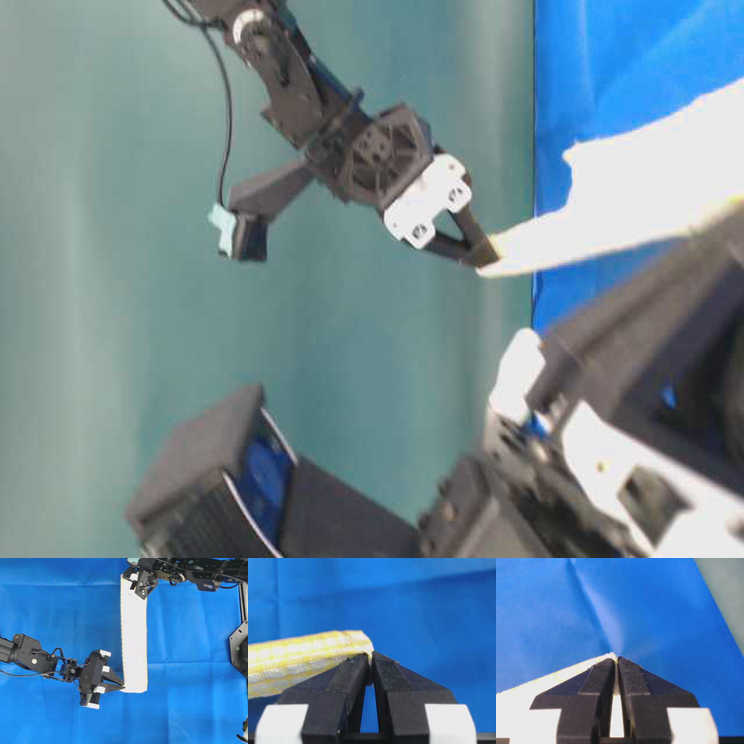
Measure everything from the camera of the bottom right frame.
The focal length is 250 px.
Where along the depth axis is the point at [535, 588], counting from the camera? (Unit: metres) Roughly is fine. 0.28 m.
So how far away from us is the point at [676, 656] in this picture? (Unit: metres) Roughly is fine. It's about 0.25 m away.
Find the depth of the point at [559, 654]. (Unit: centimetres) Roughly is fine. It's about 26 cm away.
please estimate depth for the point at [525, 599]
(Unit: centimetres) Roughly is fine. I'd estimate 27 cm.
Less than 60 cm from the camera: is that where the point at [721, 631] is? Yes.
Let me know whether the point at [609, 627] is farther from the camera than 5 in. Yes.
